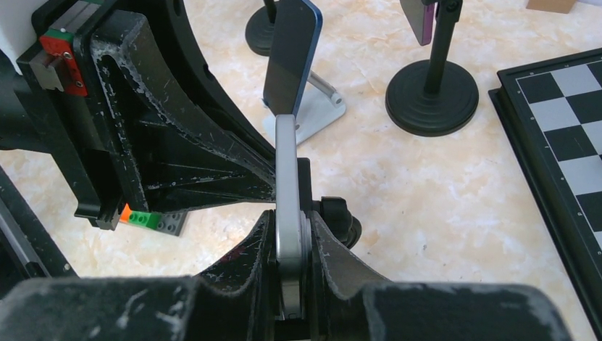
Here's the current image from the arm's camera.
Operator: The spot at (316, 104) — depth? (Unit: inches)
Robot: 17.3
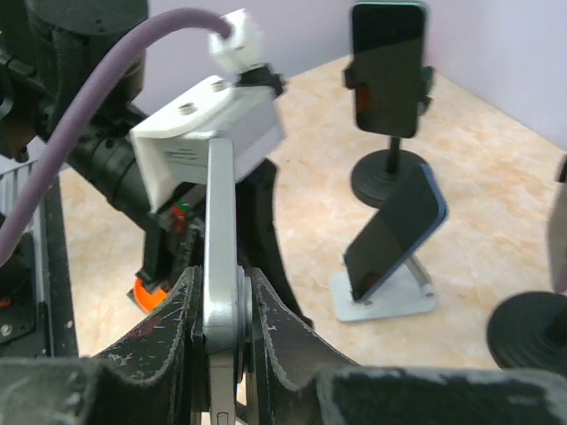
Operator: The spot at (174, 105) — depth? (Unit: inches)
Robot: 6.9
